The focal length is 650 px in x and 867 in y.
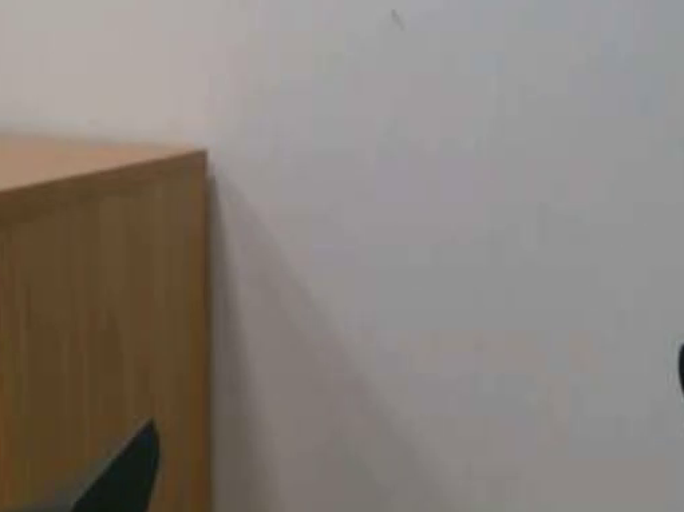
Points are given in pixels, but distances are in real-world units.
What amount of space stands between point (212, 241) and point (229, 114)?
0.095 m

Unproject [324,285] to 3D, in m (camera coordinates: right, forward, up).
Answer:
(-0.016, 0.643, -0.022)

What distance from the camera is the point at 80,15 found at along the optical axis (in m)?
0.647

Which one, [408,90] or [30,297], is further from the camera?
[408,90]

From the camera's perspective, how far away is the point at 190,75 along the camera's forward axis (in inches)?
25.11

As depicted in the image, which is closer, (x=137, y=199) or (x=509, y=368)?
(x=137, y=199)

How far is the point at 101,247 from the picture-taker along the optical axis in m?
0.441

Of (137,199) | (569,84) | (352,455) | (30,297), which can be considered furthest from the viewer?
(352,455)

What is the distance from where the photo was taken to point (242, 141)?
0.638 m

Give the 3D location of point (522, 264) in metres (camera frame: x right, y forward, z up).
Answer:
(0.172, 0.610, -0.006)

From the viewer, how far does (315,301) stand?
0.646 meters

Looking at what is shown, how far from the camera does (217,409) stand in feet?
2.221

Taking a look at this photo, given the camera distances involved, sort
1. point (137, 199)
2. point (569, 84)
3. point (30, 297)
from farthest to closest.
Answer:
point (569, 84) → point (137, 199) → point (30, 297)

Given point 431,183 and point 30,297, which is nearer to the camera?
point 30,297

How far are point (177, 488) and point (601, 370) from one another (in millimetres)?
406

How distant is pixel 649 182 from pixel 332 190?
0.960 feet

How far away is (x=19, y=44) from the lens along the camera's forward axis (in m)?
0.660

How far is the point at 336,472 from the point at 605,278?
0.991 ft

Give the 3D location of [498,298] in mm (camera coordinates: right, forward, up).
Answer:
(151, 617, -31)

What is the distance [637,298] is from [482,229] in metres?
0.153

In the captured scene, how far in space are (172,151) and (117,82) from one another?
12.1 centimetres

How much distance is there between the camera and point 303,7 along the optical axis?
614mm

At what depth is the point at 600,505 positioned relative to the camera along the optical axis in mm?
627
